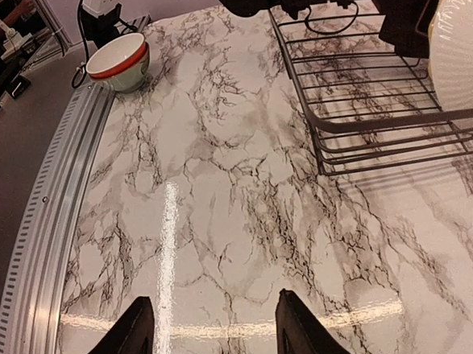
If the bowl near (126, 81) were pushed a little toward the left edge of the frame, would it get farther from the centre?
yes
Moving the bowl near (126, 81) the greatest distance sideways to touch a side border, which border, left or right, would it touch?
right
